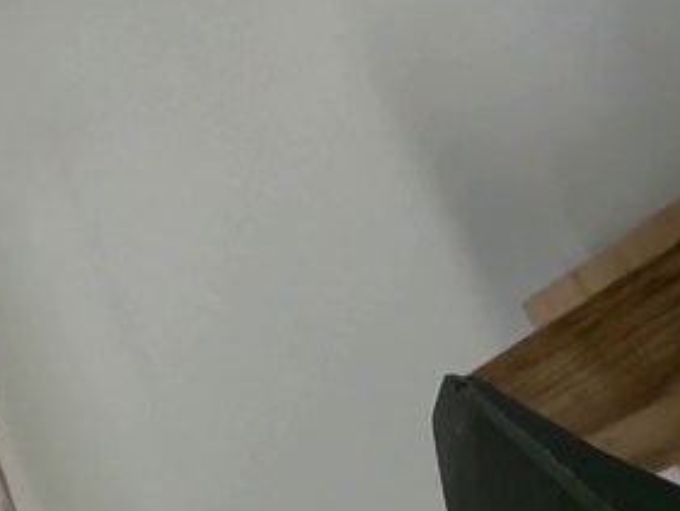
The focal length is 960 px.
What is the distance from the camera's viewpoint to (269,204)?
1.067ft

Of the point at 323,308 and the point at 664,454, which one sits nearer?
the point at 664,454

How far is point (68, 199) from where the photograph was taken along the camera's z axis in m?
0.401

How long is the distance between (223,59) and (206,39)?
1.1 centimetres

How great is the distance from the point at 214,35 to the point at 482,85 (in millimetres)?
110

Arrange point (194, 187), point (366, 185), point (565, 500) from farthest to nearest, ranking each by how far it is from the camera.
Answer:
point (194, 187)
point (366, 185)
point (565, 500)

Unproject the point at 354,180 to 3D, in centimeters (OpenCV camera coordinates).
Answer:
(0.4, -2.3, 30.0)

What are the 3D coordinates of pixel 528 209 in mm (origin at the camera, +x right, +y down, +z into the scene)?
(50, -12, 264)

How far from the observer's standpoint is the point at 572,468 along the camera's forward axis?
10.4 cm

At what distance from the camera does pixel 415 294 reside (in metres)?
0.290

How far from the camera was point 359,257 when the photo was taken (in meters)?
0.302

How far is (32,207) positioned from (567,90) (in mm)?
258

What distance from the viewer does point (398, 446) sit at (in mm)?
300

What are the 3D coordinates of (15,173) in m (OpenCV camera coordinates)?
(-0.150, -0.038, 0.426)

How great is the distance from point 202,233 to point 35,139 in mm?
117

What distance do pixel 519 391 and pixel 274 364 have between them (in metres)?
0.166

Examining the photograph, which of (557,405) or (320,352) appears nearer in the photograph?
(557,405)

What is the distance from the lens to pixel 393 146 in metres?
0.290

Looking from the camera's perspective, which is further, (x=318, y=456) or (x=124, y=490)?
(x=124, y=490)

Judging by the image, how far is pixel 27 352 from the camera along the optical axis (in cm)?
43.4

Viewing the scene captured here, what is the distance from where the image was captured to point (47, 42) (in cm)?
39.9

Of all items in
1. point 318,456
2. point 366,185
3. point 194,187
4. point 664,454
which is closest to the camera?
point 664,454
